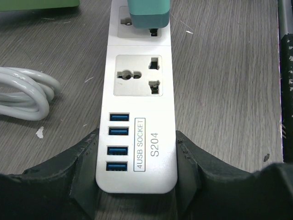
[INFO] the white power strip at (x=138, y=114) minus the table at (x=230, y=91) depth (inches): -2.1
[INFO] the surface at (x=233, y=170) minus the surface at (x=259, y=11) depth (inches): -6.7
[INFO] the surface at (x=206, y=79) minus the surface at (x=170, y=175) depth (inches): 3.0
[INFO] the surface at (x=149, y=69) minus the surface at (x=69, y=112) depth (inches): -1.1
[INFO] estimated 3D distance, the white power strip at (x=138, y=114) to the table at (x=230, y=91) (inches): 4.0
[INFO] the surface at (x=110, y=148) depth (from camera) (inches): 4.8
